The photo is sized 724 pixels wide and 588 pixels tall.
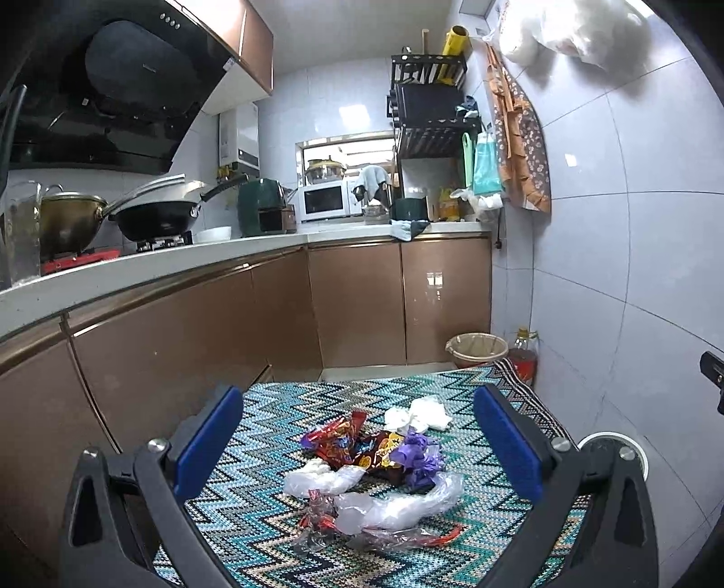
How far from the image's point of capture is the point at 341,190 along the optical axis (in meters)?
1.729

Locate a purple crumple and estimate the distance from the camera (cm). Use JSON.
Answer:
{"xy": [419, 457], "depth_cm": 29.7}

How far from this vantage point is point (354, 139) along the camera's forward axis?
1.729 meters

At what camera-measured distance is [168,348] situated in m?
0.402

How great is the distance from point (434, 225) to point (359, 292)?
19.10 inches

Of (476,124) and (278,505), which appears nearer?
(278,505)

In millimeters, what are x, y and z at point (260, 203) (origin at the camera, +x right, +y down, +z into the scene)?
(-486, -503, 1261)

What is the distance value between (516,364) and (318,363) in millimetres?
960

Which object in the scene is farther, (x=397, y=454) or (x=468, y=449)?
(x=468, y=449)

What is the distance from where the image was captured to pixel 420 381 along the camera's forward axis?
1.831 feet

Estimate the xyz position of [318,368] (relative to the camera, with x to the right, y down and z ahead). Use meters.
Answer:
(-0.206, 0.332, 1.394)

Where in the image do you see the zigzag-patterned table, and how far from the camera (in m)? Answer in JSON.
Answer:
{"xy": [281, 407], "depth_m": 0.507}

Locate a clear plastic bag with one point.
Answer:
(398, 502)

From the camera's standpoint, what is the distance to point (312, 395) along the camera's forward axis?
21.65 inches

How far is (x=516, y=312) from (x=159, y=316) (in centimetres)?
130.4

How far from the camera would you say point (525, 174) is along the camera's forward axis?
87.8 cm

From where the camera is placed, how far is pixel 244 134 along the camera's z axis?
139.0 centimetres

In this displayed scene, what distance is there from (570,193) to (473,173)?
1.520 feet

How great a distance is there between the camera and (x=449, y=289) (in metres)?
1.306

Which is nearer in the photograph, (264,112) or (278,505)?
(278,505)
